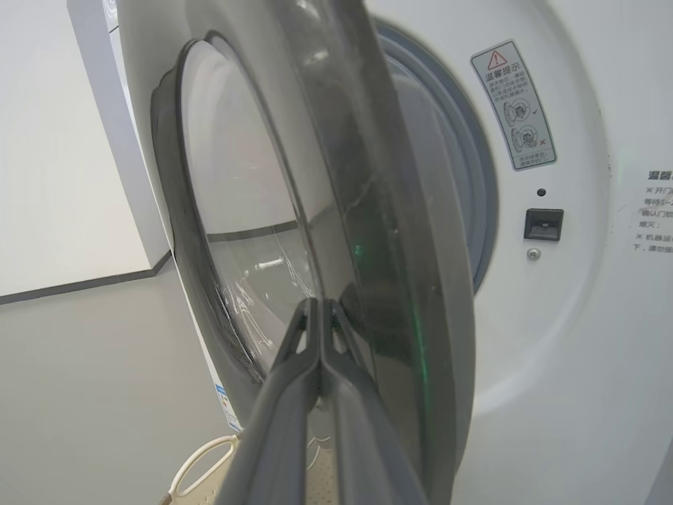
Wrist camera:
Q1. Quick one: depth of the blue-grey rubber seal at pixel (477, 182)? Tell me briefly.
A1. Depth: 0.238 m.

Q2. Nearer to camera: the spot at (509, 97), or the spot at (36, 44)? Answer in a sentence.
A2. The spot at (509, 97) is closer.

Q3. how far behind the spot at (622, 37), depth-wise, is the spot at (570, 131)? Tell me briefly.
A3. About 0.035 m further away.

